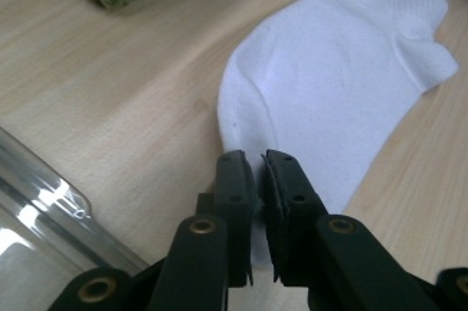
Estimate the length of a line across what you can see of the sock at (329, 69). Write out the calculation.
Real size ≈ 8.6 cm
Endpoints: (267, 18), (397, 124)
Apparent size = √((397 - 267)² + (124 - 18)²) = 168 px
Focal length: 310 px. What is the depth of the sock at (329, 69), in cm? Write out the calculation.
Distance = focal length × real size / apparent size = 310 × 8.6 / 168 = 15.9 cm
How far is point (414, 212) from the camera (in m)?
0.15
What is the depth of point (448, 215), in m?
0.16
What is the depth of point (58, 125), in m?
0.10
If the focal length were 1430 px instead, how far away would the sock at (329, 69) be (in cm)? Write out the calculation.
Distance = focal length × real size / apparent size = 1430 × 8.6 / 168 = 73.2 cm
